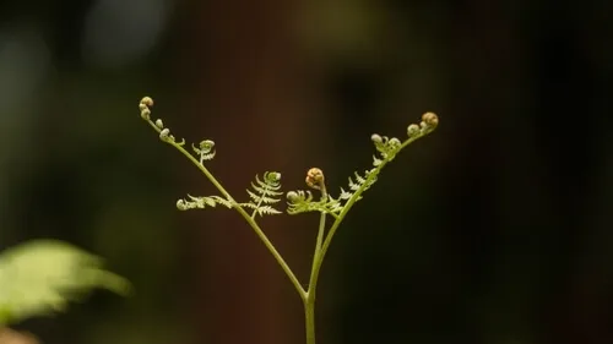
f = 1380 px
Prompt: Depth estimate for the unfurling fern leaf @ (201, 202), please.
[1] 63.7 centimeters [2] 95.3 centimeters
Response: [1] 63.7 centimeters

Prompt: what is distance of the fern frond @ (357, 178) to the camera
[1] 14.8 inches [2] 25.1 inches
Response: [2] 25.1 inches

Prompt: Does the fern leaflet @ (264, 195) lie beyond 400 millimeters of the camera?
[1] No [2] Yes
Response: [2] Yes

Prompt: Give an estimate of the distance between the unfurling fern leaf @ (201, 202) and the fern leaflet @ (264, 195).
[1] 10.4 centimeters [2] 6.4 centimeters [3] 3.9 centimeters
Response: [3] 3.9 centimeters

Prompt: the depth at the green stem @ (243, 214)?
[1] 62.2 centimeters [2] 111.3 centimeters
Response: [1] 62.2 centimeters

